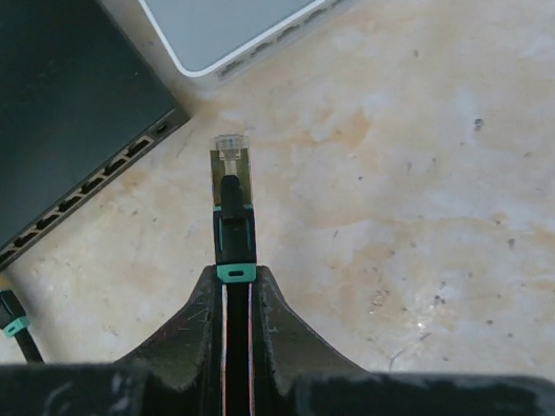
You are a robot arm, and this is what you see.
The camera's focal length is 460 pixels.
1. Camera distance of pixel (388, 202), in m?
0.22 meters
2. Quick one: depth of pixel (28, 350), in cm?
22 centimeters
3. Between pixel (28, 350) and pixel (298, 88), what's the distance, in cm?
18 centimeters
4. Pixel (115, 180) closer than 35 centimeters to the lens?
yes
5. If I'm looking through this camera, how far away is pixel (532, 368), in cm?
21 centimeters
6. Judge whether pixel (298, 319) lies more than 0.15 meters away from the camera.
no
